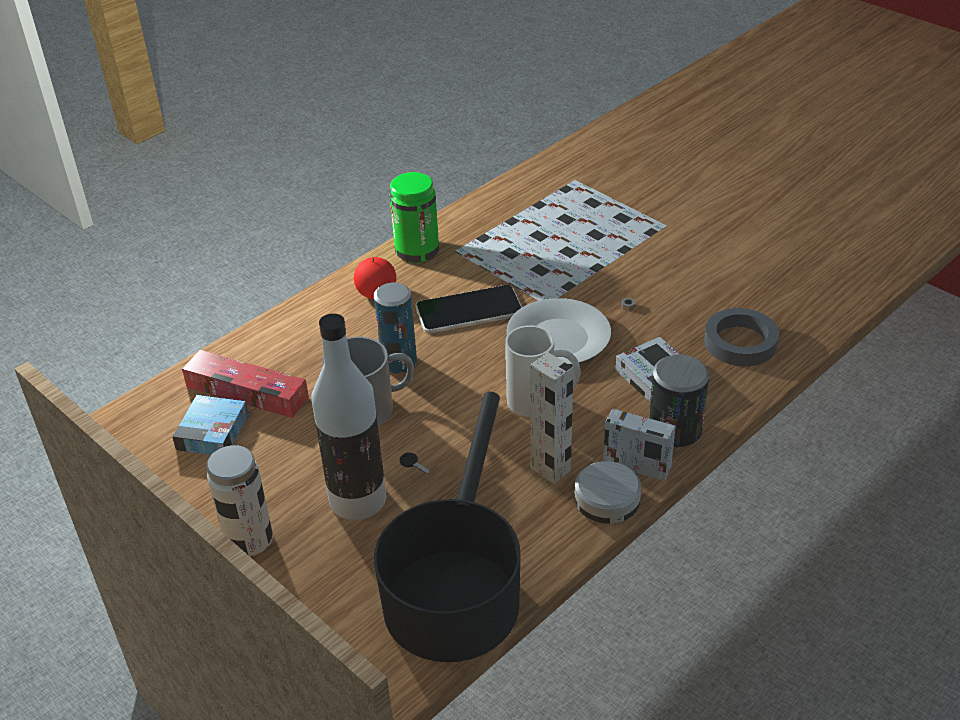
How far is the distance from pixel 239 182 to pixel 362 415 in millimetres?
2048

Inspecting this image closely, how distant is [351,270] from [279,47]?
7.301 ft

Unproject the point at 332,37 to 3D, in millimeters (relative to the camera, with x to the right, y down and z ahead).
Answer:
(-490, -1071, 4014)

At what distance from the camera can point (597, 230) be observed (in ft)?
6.690

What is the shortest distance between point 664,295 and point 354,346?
51.3cm

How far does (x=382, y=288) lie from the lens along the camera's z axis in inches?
67.63

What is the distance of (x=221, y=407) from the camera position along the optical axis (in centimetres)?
169.9

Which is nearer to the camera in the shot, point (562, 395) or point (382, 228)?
point (562, 395)

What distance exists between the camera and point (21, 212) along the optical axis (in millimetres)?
3280

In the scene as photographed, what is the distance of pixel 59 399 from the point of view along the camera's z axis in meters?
1.572

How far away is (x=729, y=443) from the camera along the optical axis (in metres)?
1.651

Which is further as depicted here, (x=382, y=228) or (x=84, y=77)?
(x=84, y=77)

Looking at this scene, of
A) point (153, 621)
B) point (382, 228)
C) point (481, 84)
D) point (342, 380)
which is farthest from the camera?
point (481, 84)

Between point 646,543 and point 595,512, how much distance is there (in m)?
0.831

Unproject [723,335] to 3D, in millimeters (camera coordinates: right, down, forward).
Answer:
(367, -37, 1822)

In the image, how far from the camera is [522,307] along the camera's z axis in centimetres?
186.2

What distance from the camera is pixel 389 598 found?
4.477 feet
